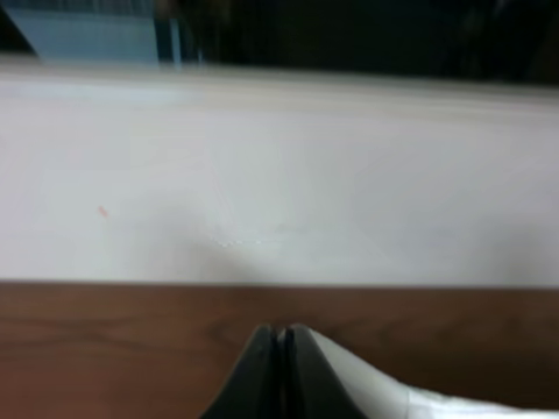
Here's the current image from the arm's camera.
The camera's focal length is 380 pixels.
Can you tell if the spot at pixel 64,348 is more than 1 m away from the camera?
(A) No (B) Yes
(A) No
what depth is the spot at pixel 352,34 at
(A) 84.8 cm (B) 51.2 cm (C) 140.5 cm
(B) 51.2 cm
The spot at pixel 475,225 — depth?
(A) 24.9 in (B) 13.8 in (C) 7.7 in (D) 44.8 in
(A) 24.9 in
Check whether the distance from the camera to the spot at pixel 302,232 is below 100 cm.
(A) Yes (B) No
(A) Yes
